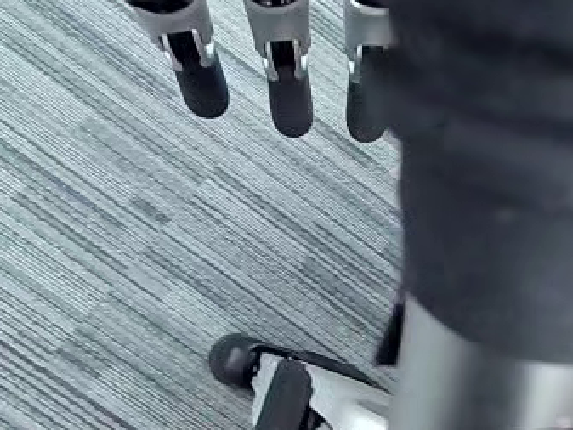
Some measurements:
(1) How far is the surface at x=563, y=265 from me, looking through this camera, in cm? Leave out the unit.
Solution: 4.7
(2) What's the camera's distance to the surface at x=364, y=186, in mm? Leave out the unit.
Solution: 632
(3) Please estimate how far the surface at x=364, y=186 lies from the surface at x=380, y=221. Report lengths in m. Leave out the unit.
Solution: 0.048
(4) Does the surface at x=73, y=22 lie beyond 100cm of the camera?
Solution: no
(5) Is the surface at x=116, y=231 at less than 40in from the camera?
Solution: yes
